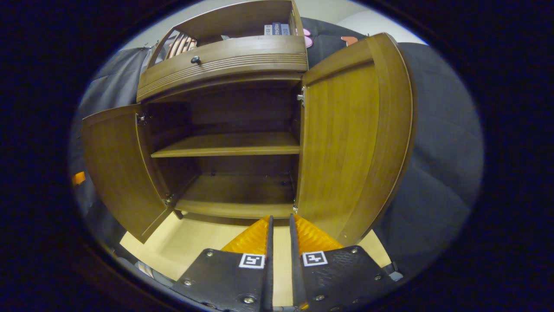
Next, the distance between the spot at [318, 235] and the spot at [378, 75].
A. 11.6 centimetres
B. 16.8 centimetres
B.
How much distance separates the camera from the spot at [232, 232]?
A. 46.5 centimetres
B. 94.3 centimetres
A.
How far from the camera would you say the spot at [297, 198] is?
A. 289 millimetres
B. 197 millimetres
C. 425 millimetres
C.
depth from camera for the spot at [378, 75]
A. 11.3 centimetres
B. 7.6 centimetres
B.
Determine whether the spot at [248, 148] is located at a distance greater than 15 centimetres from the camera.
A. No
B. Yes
B.
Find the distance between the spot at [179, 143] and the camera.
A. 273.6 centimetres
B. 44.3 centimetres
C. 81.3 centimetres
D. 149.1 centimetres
B.
